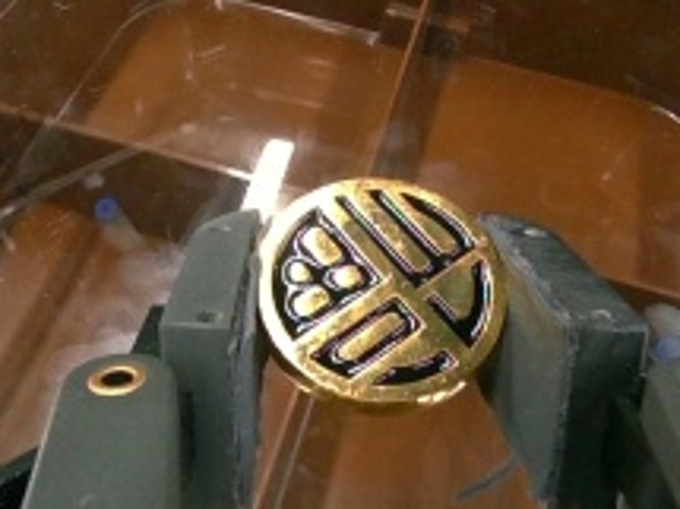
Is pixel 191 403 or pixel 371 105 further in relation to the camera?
pixel 371 105

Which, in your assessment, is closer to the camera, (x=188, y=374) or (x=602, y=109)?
(x=188, y=374)

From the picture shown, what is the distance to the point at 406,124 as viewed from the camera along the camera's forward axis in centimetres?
27.1

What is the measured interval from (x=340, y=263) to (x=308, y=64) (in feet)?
0.68

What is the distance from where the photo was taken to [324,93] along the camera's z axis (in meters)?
0.28

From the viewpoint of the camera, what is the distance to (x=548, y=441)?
0.08m

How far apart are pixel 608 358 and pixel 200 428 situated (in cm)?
4.5

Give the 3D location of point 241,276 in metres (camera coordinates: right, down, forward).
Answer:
(-0.012, 0.003, 0.085)

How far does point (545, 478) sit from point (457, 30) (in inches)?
9.12

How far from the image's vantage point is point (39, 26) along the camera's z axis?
0.23 metres

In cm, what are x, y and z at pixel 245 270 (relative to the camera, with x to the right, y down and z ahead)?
(-1.2, 0.2, 8.6)

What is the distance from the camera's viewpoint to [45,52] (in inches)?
9.50

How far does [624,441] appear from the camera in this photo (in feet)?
0.24

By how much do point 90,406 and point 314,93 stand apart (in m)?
0.23

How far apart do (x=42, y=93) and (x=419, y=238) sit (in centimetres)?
20.1

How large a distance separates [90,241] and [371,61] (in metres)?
0.14

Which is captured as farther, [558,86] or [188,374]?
[558,86]

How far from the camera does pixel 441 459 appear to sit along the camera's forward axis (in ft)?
0.70

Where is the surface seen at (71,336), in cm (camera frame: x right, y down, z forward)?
(-8.6, 2.6, 21.5)

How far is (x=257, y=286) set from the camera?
9.1 cm

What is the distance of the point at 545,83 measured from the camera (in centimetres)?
28.4
